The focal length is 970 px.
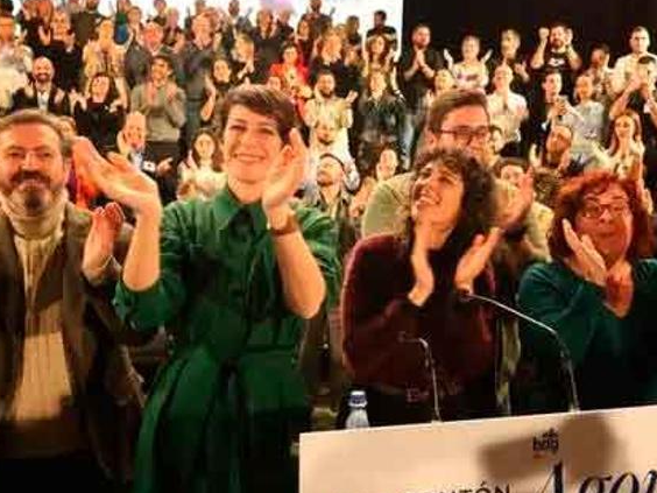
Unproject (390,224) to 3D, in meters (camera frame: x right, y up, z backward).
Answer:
(0.18, 0.07, -2.84)

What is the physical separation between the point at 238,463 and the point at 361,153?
4567mm

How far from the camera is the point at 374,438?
2029mm

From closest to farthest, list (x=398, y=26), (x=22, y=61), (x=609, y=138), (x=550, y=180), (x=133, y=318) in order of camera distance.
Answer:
1. (x=133, y=318)
2. (x=550, y=180)
3. (x=609, y=138)
4. (x=22, y=61)
5. (x=398, y=26)

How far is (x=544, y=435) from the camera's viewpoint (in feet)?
7.03

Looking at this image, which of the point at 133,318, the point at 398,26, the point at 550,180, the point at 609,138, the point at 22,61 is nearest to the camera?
the point at 133,318

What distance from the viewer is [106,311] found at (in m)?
2.55

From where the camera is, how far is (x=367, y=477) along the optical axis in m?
2.04

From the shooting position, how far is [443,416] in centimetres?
281

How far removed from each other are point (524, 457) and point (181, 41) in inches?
258

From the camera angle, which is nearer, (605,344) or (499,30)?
(605,344)

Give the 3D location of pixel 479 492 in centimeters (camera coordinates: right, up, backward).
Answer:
(33, -54, -213)

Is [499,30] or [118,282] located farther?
[499,30]

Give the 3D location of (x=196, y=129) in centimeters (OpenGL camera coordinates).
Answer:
(-89, 78, -652)

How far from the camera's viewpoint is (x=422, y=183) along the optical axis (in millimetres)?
2843

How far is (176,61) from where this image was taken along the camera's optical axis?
7715 mm

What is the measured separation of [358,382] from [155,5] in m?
7.35

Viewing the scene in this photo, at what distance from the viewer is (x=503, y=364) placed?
2.86 metres

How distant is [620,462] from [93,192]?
1591 mm

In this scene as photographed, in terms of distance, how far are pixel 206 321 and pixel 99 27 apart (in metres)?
6.08

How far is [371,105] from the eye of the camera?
7.37m

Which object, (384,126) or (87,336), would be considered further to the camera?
(384,126)

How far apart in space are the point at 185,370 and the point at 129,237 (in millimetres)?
381
